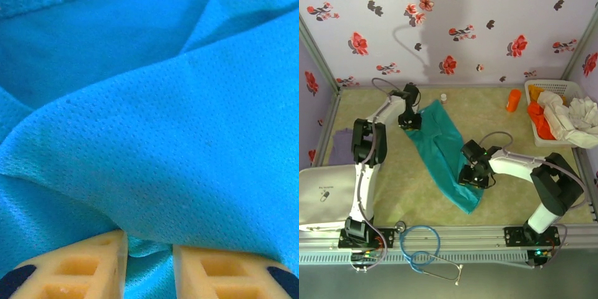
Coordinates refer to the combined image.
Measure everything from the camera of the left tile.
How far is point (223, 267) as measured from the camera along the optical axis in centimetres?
7.1

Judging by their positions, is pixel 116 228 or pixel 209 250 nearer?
pixel 209 250

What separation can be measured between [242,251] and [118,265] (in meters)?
0.036

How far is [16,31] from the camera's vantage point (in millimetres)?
100

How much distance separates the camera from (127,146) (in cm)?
7.6

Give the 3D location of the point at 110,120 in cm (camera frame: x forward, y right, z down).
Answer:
(7.6, -1.2, -0.9)

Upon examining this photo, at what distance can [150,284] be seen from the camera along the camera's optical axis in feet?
0.311

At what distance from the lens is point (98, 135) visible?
0.245ft

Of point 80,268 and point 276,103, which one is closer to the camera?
point 80,268

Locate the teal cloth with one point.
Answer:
[197,125]

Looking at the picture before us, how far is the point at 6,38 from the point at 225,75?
0.089m

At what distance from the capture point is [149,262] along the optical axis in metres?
0.094

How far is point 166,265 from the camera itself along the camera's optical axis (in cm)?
9.4

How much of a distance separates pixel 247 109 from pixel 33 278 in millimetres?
86

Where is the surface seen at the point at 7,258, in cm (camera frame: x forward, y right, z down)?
(8.2, -4.8, 3.7)

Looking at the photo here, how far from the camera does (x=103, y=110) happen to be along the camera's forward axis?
2.97 inches

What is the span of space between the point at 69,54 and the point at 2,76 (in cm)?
2.9
